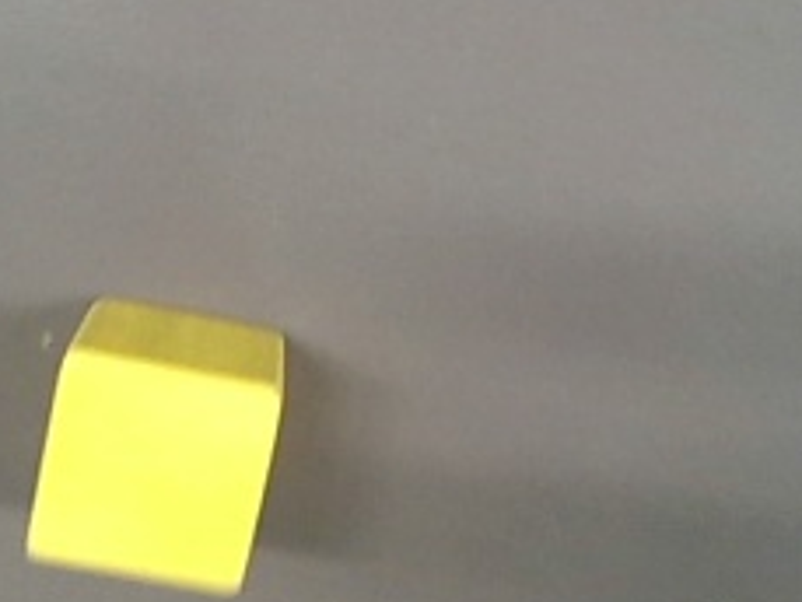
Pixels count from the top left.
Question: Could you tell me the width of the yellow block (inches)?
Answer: 2.0 inches

